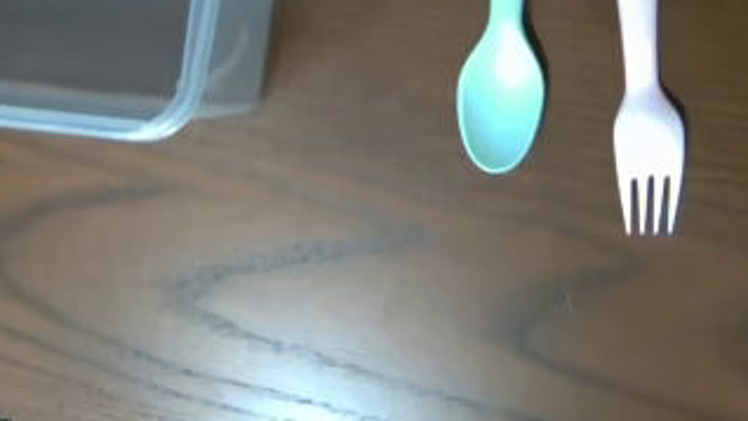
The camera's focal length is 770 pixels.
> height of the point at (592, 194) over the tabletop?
0.0 in
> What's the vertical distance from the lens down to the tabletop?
12.2 in
